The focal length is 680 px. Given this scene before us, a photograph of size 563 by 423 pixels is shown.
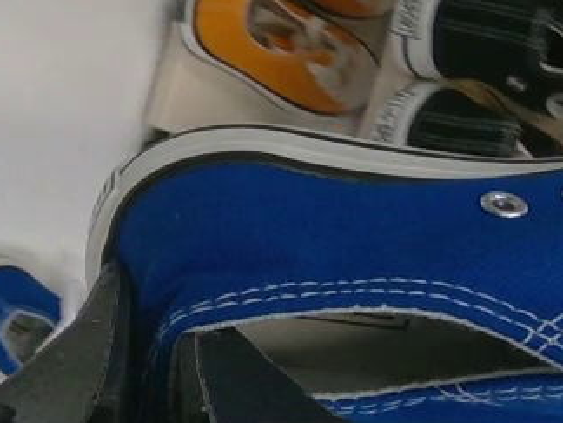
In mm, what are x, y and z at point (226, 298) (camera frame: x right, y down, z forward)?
(-9, 14, 108)

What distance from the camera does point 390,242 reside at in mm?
125

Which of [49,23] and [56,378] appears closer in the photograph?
[56,378]

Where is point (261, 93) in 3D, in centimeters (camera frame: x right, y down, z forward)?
(-1.9, -10.5, 60.5)

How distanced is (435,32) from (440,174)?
0.219m

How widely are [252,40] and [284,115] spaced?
0.144 m

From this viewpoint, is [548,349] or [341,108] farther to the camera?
[341,108]

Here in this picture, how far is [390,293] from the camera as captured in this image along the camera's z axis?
113 millimetres

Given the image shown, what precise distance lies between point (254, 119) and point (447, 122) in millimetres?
279

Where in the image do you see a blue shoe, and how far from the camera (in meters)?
(402,234), 0.128 meters

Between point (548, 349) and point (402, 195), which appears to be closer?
point (548, 349)

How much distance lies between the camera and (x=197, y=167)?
0.463 feet

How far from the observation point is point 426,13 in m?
0.350

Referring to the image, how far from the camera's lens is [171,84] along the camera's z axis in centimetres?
53.7

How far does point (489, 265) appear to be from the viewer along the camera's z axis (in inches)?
4.73

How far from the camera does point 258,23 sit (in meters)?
0.504

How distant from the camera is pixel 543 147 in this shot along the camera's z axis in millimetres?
432

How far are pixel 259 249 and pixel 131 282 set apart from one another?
2.5 cm
